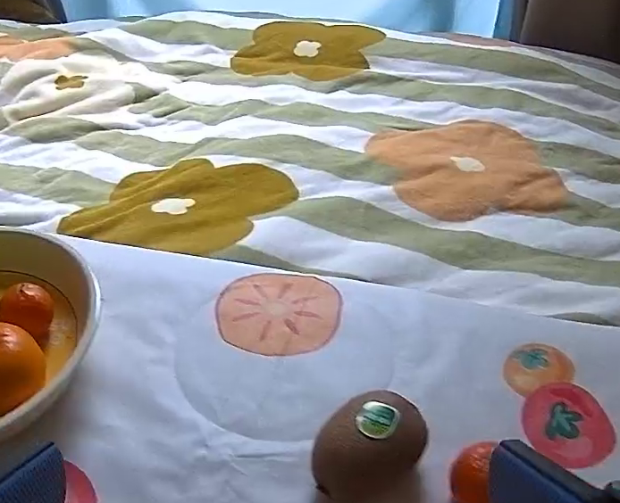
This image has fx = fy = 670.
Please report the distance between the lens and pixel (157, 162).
Roughly 94.0cm.

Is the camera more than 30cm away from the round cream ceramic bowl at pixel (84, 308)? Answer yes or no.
yes

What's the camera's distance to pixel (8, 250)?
Looks like 43.2cm.

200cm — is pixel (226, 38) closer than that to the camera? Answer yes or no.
yes

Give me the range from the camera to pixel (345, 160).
Somewhere near 91.2cm.

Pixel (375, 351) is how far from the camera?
That's 39.6cm.

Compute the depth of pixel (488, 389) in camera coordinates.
Approximately 37.4cm.

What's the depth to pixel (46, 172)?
Roughly 91.6cm from the viewpoint.

